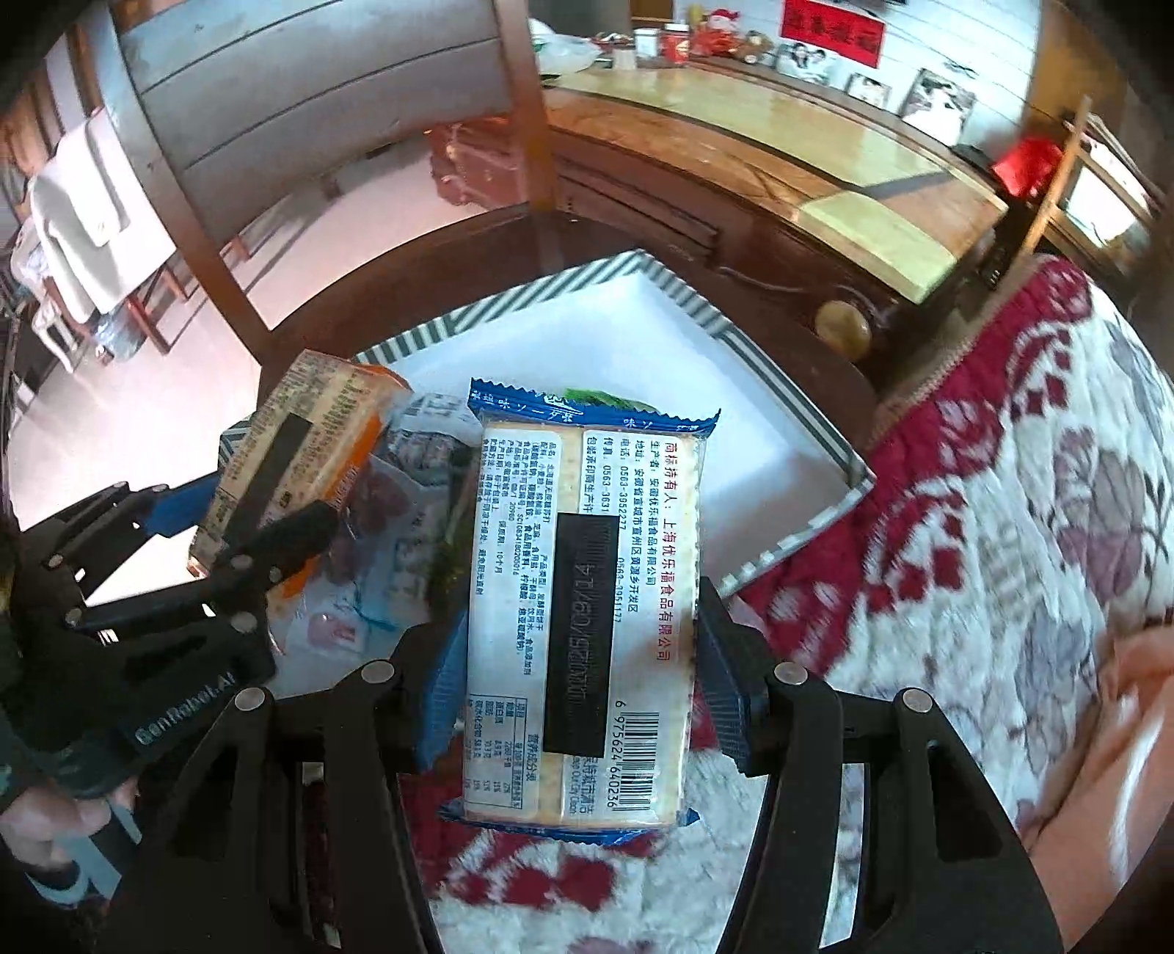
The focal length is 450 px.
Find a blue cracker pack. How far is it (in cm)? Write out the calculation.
Position in the image: (587, 609)
Endpoints: (469, 608), (693, 621)
Apparent span = √((693 − 469)² + (621 − 608)²) = 224 px
Physical span ≈ 5.2 cm
Depth = focal length × physical span / apparent span = 450 × 5.2 / 224 = 10.4 cm
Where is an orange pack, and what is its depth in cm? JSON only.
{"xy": [293, 448], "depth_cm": 14.9}
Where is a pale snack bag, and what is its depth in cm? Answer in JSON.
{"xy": [388, 514], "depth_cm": 20.1}
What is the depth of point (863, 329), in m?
0.423
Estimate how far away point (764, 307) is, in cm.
30.5
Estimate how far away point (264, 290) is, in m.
1.117
